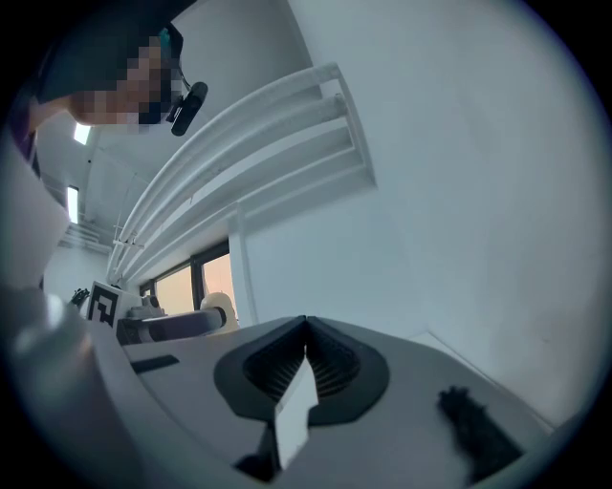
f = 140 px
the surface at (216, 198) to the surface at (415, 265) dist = 57.7 in
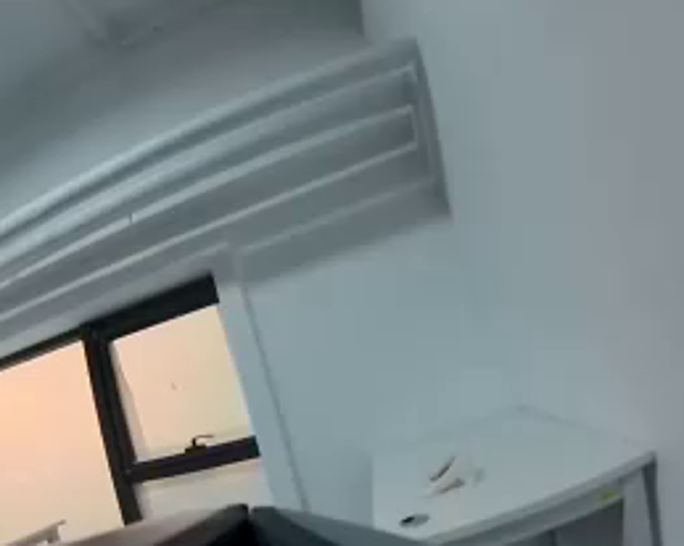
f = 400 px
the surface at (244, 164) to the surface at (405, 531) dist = 55.7 in
